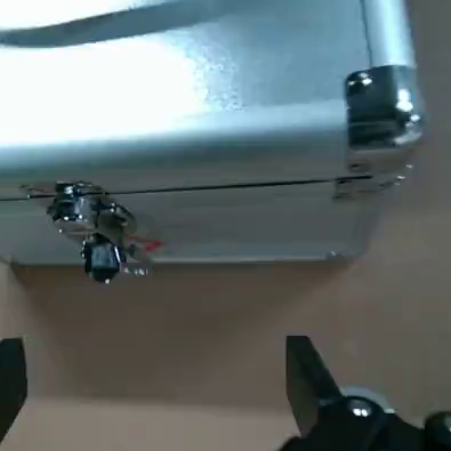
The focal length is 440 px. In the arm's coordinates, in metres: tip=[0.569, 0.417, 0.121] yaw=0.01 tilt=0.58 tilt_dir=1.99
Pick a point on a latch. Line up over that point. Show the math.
Latch: at (87, 216)
Spot straight below the gripper: (219, 355)
Gap right in the image: about -0.029 m
Gap up in the image: about 0.047 m
Image right, in the arm's axes = (cos(yaw), sin(yaw)) = (cos(0.01), sin(0.01)) = (1.000, 0.010)
Image up, in the arm's axes = (-sin(yaw), cos(yaw)) = (-0.010, 1.000)
Move = gap right * image right + gap up * image up = -0.029 * (1.000, 0.010) + 0.047 * (-0.010, 1.000) = (-0.029, 0.047) m
New position = tip + move = (0.569, 0.417) + (-0.029, 0.047) = (0.540, 0.464) m
Length of the move = sqrt((-0.029)^2 + 0.047^2) = 0.055 m
Already lined up (within 0.02 m)? 0.055 >= 0.02, so no
